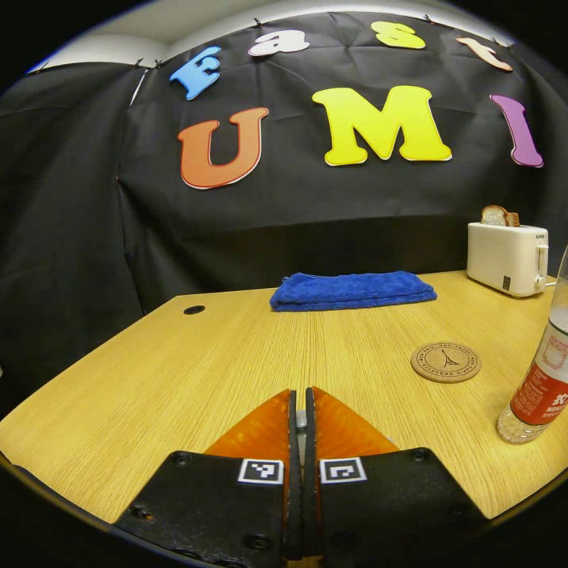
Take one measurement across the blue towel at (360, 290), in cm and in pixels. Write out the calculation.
Actual span ≈ 32.6 cm
Edges: (274, 292), (433, 289)
Apparent span = √((433 - 274)² + (292 - 289)²) = 159 px
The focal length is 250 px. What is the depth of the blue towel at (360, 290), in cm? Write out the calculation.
Distance = focal length × actual span / apparent span = 250 × 32.6 / 159 = 51.3 cm
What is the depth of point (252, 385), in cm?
25.7
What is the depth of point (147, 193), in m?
0.626
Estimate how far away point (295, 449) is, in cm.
8.1
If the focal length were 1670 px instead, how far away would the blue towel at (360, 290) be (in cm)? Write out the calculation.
Distance = focal length × actual span / apparent span = 1670 × 32.6 / 159 = 342.4 cm
